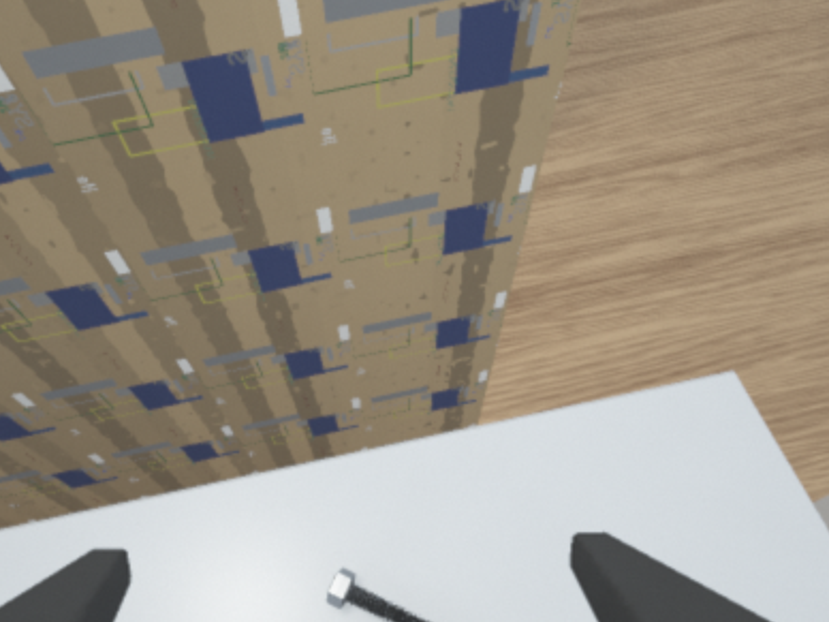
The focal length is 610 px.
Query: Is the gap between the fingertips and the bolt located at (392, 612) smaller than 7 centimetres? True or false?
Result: False.
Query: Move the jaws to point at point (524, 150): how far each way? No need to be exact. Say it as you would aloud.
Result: Right by thirteen centimetres / up by eight centimetres.
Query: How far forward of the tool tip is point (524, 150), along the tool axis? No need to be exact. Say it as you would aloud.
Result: Thirty-six centimetres.
